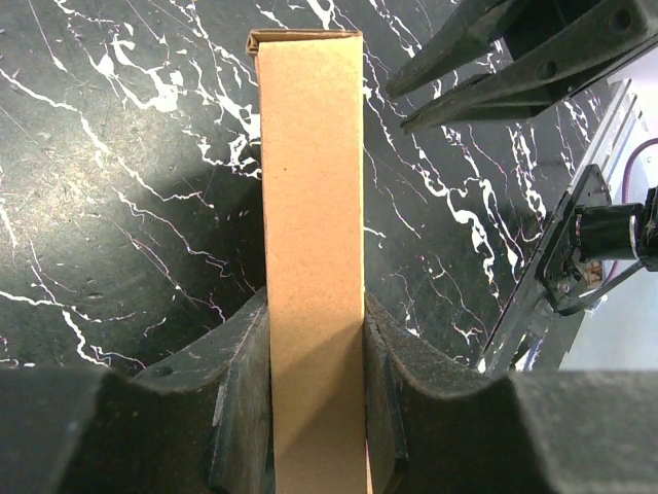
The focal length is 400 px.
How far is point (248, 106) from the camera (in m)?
0.237
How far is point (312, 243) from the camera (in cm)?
11.5
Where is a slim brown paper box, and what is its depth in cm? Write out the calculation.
Location: (309, 69)
Opposite edges: (266, 262), (361, 261)
Size in the image = √((361 - 266)² + (262 - 261)²) = 95 px
True size ≈ 2.8 cm
Distance from the camera = focal length · true size / size in the image = 400 · 2.8 / 95 = 11.8 cm
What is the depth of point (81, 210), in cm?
18.7
